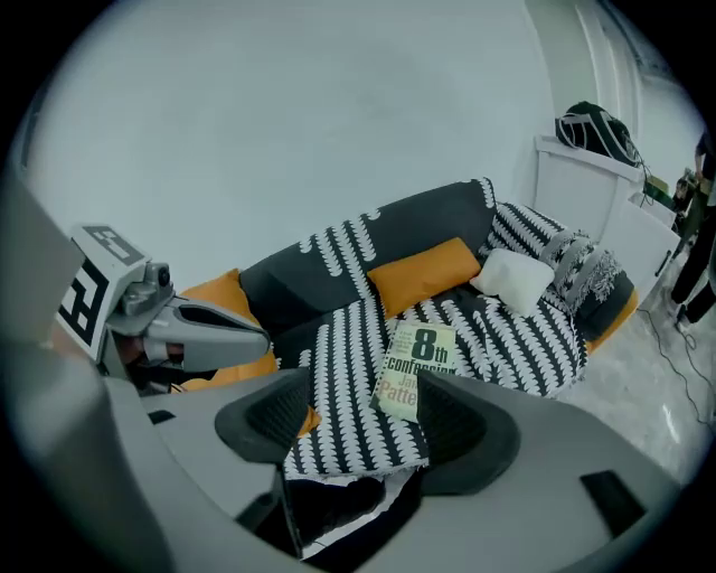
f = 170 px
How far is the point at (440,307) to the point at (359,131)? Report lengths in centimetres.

Around 63.3 cm.

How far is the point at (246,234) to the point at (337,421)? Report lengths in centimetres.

Around 70.8 cm.

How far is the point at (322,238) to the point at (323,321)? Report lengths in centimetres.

Around 33.3 cm.

